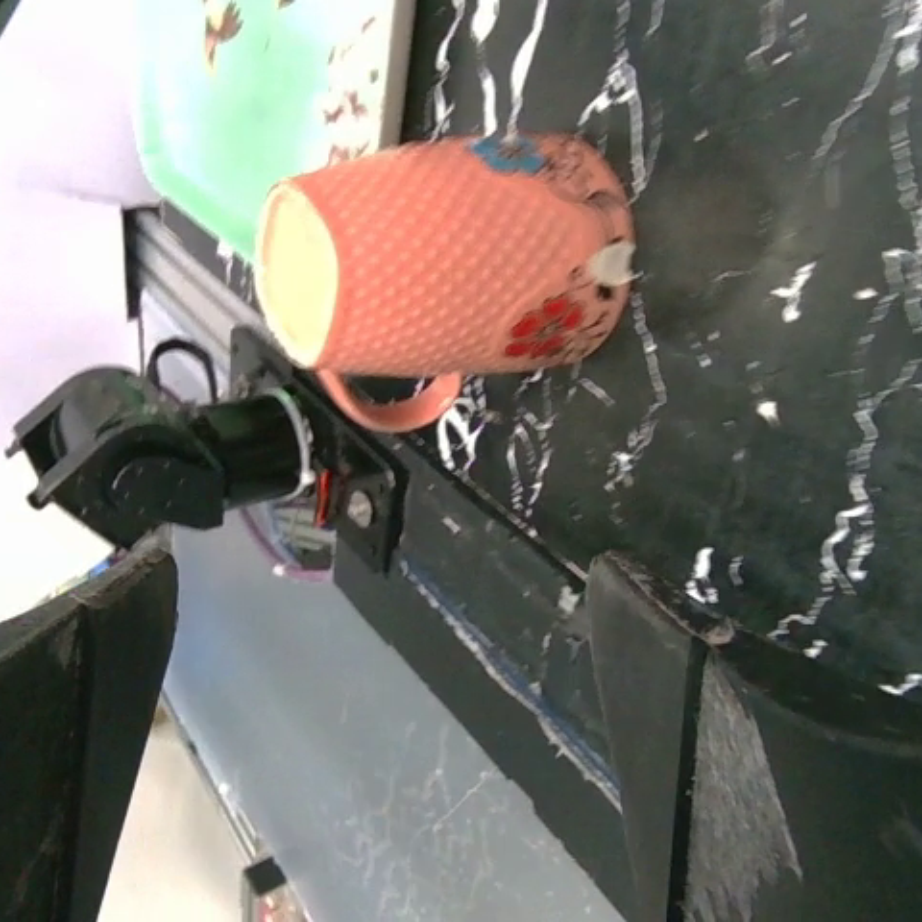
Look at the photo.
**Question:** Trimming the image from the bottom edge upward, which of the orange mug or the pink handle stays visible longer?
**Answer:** The orange mug.

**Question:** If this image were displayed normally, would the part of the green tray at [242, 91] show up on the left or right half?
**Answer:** Left.

